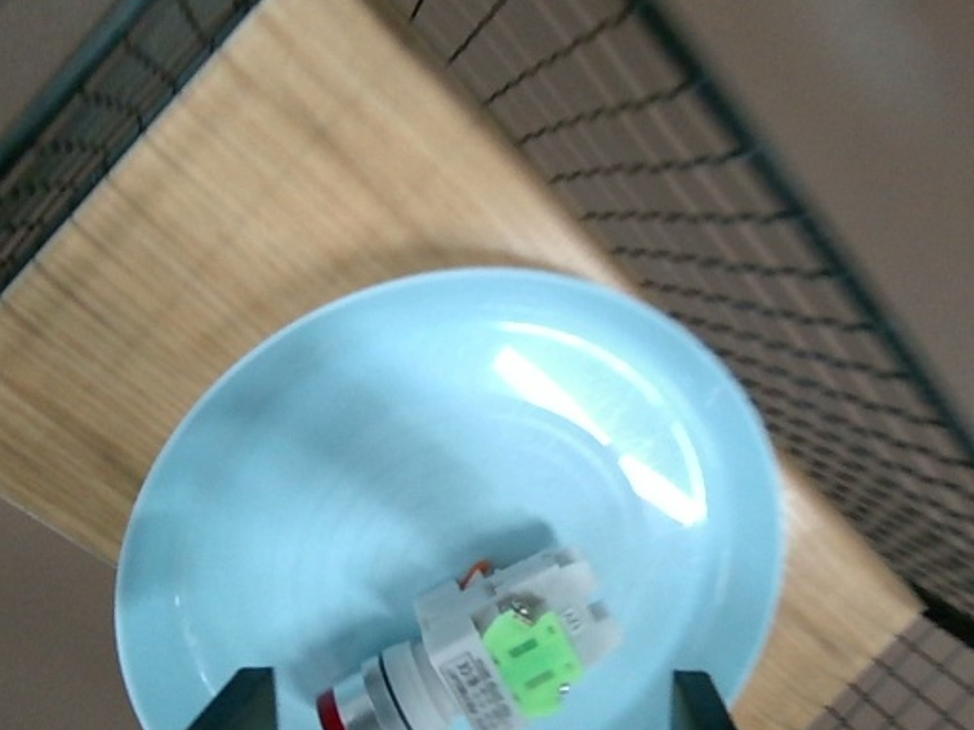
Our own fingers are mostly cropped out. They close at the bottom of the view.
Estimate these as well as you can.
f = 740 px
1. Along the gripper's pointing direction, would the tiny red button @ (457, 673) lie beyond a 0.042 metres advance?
no
